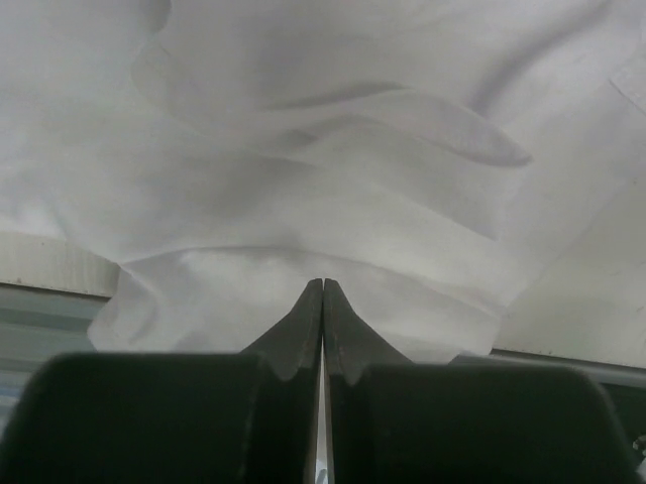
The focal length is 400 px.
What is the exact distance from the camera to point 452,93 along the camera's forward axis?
16.2cm

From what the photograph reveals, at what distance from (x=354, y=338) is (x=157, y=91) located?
0.407 feet

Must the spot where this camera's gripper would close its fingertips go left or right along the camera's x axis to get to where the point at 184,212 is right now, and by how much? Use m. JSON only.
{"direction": "left", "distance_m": 0.060}

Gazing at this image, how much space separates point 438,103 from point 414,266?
0.077 m

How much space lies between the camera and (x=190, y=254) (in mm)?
181

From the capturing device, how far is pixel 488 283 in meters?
0.205

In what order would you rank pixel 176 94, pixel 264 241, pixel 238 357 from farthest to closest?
pixel 264 241, pixel 176 94, pixel 238 357

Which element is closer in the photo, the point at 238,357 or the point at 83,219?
the point at 238,357

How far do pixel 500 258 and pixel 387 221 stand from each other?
2.54 inches

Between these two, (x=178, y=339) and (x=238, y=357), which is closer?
(x=238, y=357)

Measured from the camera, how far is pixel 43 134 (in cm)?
15.3

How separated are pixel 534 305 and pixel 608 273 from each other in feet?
0.137

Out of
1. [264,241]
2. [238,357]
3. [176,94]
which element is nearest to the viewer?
[238,357]

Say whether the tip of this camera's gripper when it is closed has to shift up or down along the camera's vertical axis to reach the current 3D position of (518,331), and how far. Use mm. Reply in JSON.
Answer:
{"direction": "down", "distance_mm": 30}

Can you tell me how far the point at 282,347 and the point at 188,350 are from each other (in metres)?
0.134

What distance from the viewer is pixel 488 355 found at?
227 mm

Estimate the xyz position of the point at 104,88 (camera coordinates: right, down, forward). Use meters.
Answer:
(-0.084, -0.061, 0.149)

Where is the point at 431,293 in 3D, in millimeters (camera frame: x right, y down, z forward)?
(55, 24, 203)

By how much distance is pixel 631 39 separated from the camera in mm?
160

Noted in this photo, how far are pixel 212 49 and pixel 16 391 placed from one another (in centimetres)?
19.7

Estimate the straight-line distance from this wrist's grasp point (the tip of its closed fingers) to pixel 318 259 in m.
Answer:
0.041

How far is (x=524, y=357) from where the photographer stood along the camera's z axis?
0.760 ft

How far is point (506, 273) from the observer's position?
203 mm

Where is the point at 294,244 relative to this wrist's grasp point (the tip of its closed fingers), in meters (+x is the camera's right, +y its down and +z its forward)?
(-0.013, -0.019, 0.034)

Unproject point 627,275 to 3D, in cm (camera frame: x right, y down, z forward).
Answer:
(16.5, 1.5, 21.2)

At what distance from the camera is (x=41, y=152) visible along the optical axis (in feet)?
0.512
